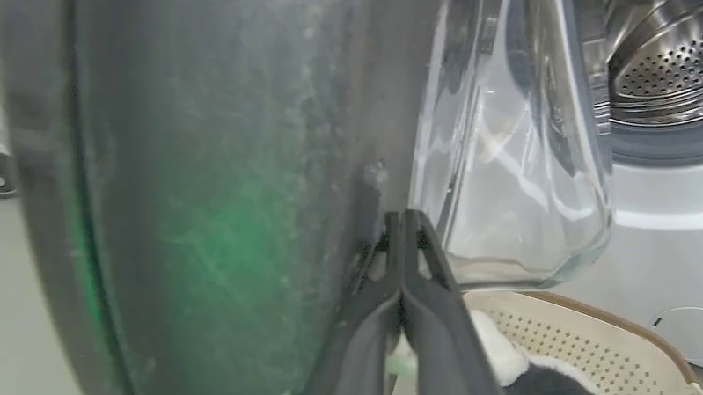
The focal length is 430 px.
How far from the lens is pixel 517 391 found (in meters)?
0.455

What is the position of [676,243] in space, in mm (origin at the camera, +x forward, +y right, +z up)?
(477, 398, -57)

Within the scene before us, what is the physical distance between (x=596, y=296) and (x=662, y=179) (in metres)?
0.202

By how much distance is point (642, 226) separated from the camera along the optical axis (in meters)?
0.489

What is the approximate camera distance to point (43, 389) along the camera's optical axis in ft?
2.051

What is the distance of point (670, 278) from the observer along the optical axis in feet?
1.667

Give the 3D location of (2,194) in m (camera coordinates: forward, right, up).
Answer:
(0.946, -0.698, 0.005)

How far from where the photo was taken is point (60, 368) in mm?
651

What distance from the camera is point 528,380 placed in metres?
0.464

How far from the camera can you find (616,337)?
1.625ft

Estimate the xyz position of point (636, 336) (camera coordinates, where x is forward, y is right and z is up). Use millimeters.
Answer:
(479, 346, -171)

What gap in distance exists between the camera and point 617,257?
1.729 ft

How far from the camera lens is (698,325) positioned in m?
0.524
